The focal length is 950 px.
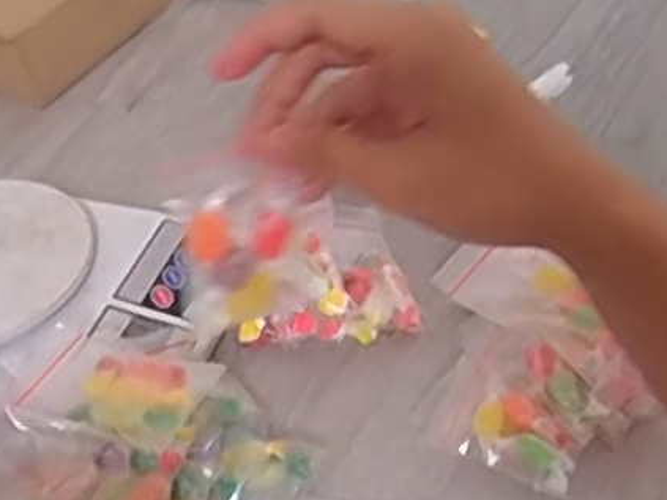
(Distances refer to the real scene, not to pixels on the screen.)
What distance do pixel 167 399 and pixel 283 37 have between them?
0.616 feet

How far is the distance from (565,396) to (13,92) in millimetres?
479

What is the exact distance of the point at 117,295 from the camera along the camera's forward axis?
1.727 ft

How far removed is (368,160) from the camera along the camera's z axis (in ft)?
0.96

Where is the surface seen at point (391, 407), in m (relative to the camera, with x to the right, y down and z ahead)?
(0.030, 0.080, 0.476)

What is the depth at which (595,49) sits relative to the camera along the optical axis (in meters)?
0.69

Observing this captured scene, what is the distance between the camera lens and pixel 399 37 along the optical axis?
0.28m

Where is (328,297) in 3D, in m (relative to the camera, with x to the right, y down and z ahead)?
(-0.002, 0.025, 0.488)

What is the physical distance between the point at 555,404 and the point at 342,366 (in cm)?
12.2

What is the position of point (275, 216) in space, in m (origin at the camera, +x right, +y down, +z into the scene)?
(-0.019, -0.011, 0.327)

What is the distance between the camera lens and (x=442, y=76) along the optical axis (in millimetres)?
284

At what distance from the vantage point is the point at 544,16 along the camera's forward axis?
0.78 metres

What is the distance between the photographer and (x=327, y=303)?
486 millimetres

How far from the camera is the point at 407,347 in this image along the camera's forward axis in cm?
50.6

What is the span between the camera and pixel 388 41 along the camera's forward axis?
11.29 inches

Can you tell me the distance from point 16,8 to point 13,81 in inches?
2.03
